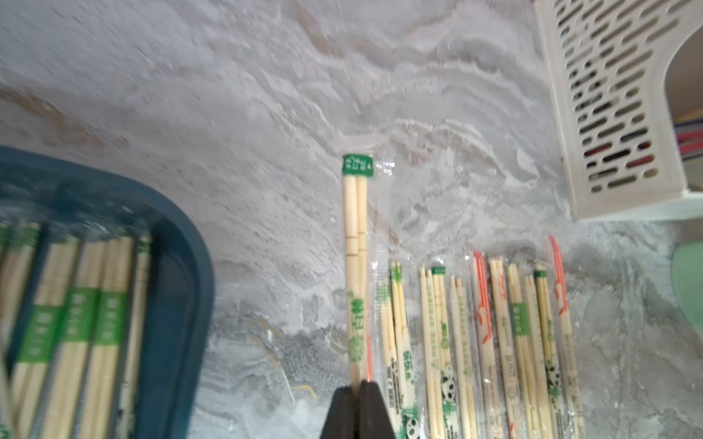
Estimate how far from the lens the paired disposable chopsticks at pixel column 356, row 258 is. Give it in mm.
Close to 100 millimeters.

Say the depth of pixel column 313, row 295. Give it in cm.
Approximately 20.4 centimeters.

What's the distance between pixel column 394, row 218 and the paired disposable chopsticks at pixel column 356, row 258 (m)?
Straight line: 0.140 meters.

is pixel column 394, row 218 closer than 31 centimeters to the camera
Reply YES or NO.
YES

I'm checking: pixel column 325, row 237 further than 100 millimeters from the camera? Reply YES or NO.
YES

